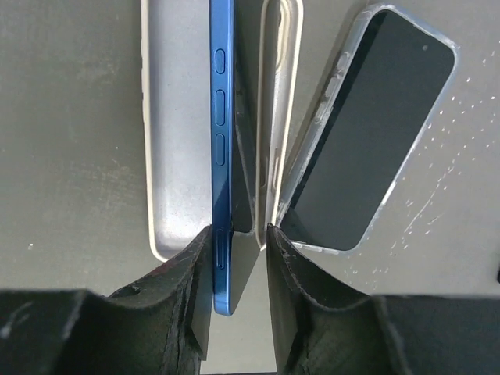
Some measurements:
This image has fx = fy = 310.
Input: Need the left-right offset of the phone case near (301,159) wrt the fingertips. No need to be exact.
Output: Estimate: 3 cm right.
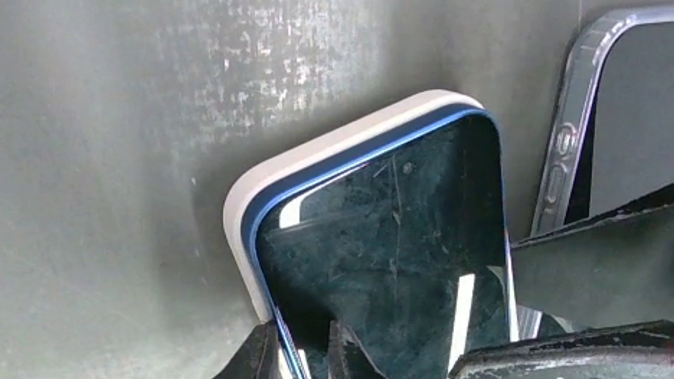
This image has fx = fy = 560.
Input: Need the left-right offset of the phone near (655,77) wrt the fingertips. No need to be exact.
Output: Estimate: 11 cm right.
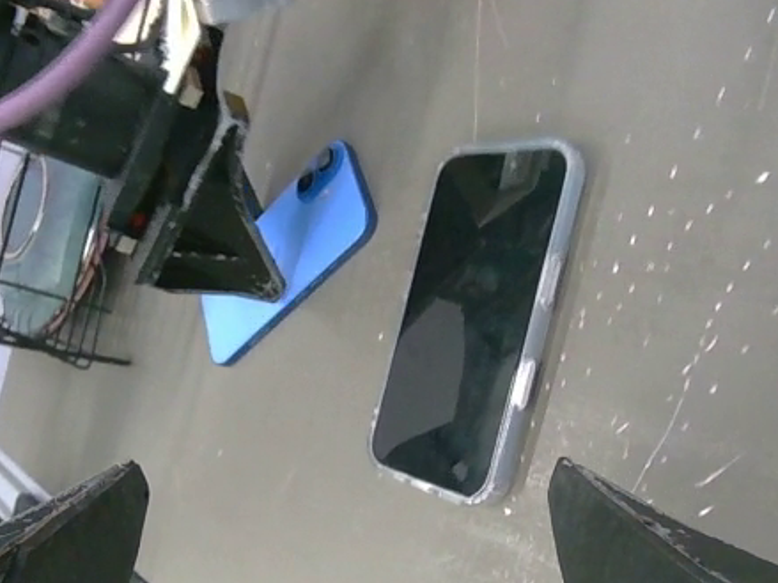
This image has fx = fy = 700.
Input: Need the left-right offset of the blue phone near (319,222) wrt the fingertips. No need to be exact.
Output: Estimate: 2 cm left.
